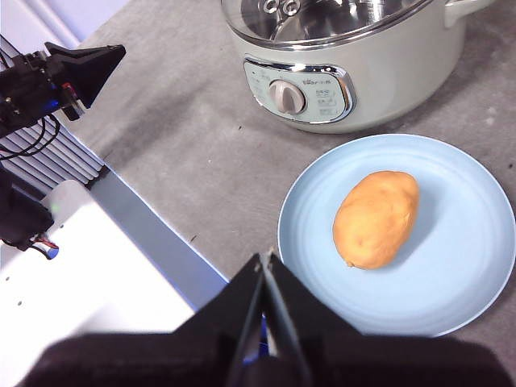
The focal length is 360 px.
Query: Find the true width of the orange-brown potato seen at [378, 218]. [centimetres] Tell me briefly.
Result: Maybe 6.0 cm.
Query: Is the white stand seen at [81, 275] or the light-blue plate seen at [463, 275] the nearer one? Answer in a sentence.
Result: The light-blue plate is the nearer one.
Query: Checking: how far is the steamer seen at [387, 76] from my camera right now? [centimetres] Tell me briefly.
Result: Roughly 33.0 cm from the viewpoint.
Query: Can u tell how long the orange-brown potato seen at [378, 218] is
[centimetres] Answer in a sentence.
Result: It's 9.2 cm long.
